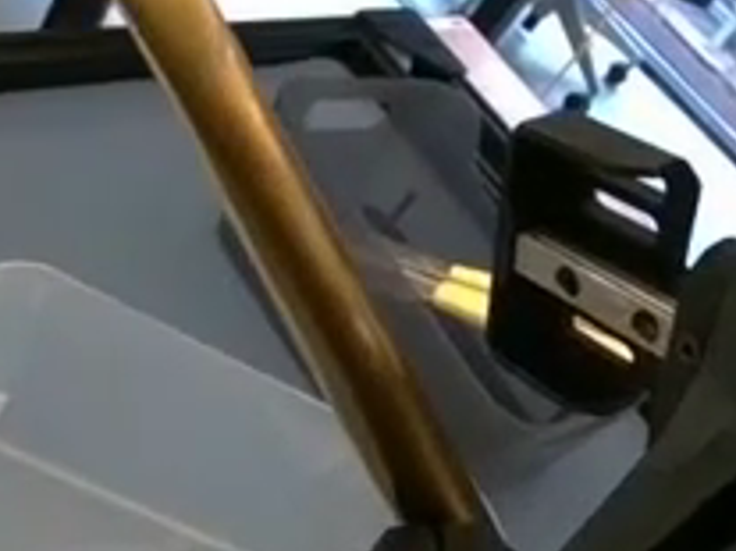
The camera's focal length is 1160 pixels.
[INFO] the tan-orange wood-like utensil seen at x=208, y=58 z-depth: 8.5 cm.
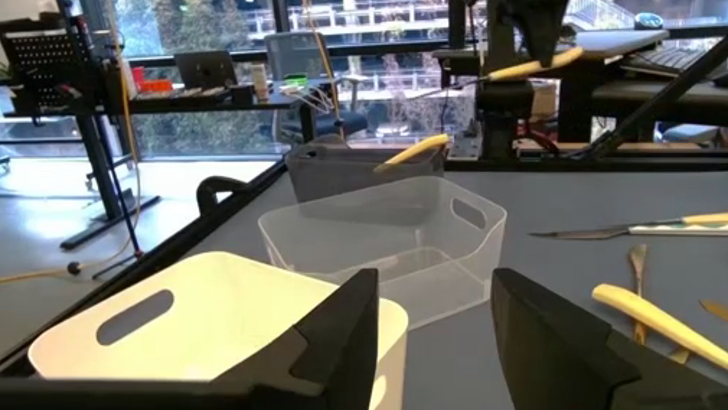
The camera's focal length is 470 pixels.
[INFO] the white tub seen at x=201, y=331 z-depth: 37.5 cm.
